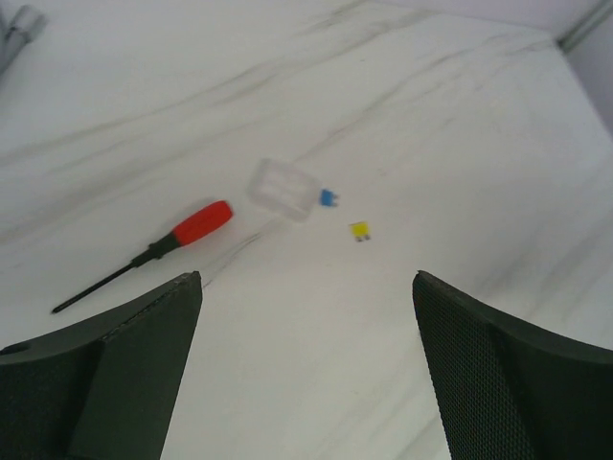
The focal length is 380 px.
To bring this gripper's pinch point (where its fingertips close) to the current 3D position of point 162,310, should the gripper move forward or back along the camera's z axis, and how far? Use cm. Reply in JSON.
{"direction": "back", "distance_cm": 2.9}

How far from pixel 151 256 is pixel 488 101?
1.757 feet

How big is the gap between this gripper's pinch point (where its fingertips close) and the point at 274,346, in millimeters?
202

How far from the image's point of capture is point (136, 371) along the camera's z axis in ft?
0.341

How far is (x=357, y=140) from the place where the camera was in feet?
1.515

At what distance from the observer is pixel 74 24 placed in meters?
0.408

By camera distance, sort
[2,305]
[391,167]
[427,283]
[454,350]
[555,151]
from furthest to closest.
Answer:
[555,151], [391,167], [2,305], [427,283], [454,350]

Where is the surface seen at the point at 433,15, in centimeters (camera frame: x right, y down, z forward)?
(21.4, -36.5, 62.8)

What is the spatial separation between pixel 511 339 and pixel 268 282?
291 millimetres

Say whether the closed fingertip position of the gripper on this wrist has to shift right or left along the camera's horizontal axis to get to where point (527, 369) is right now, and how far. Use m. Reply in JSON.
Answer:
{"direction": "right", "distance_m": 0.043}

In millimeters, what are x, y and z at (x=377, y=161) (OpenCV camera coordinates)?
(87, -85, 458)

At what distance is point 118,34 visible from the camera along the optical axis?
42.0cm

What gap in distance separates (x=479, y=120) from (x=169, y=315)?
1.826ft

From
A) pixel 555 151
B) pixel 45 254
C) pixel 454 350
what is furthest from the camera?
pixel 555 151

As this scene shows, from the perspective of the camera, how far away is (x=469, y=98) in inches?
22.28

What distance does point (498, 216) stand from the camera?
0.482 m

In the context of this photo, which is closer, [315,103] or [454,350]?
[454,350]

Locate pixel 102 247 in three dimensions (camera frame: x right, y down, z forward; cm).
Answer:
(-17.7, 1.4, 32.4)

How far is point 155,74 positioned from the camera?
0.413m

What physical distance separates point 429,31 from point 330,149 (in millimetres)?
331

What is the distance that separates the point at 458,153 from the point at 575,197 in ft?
0.654

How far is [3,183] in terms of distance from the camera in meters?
0.321

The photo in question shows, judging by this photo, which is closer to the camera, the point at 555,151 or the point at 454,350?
the point at 454,350

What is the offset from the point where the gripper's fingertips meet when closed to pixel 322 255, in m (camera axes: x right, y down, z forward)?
(0.022, 0.006, 0.234)

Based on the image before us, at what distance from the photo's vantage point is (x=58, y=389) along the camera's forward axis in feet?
0.248

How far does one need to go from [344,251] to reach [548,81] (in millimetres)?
547
